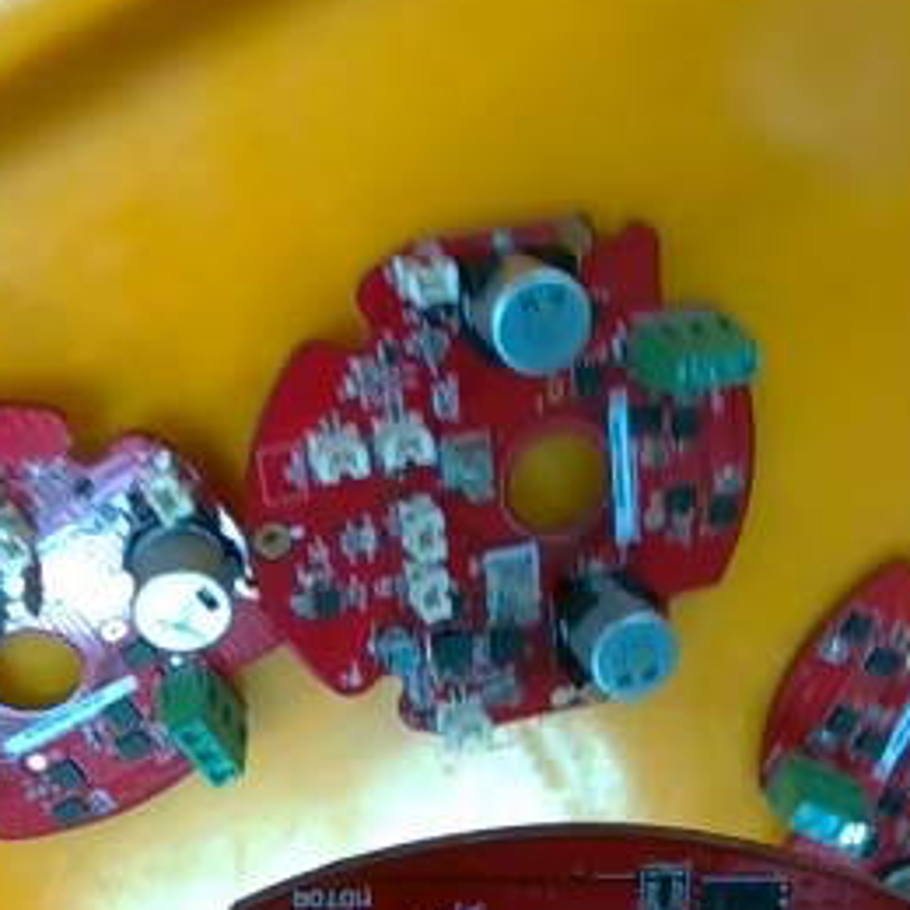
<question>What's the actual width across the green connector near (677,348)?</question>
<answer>Measured across, the green connector near (677,348) comes to 20 millimetres.</answer>
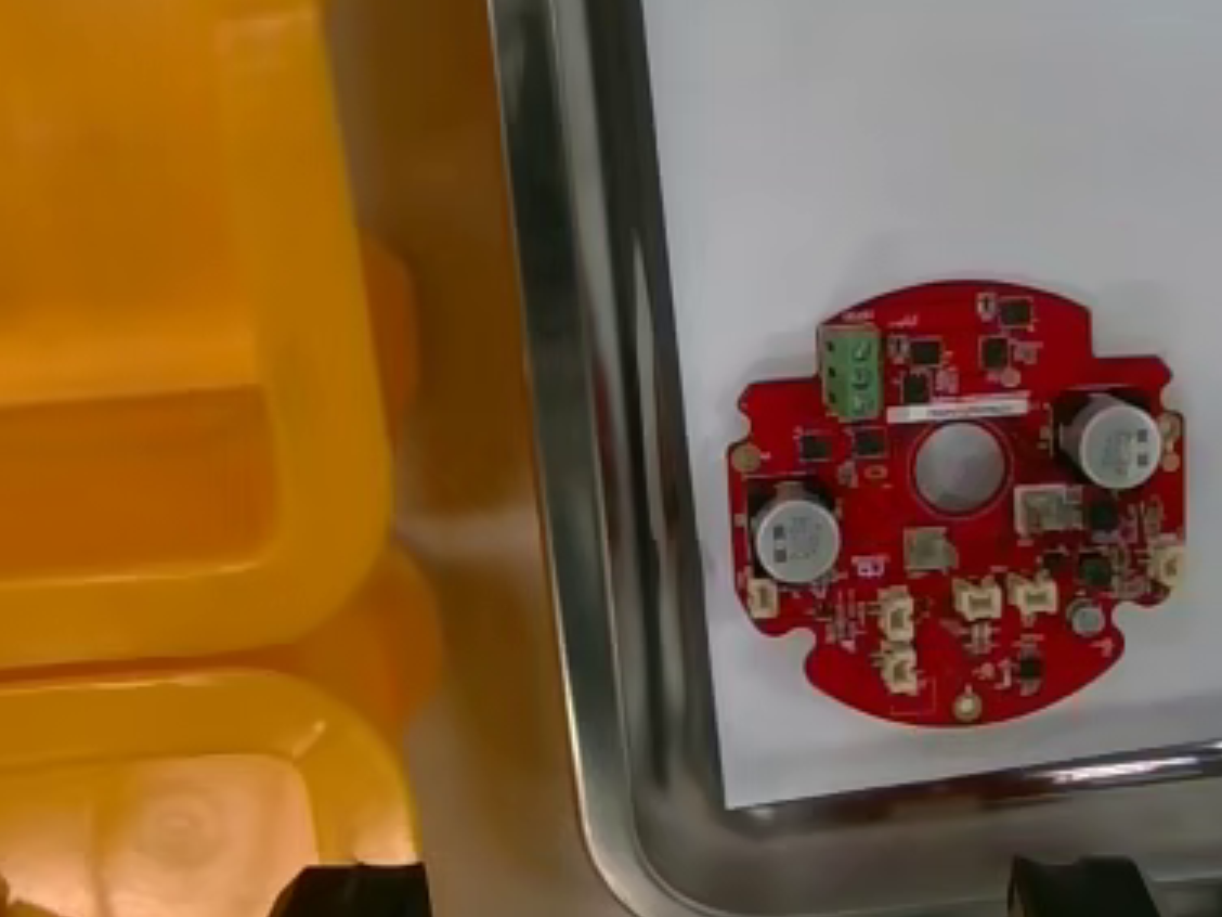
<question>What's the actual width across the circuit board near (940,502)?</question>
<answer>Measured across, the circuit board near (940,502) comes to 91 millimetres.</answer>
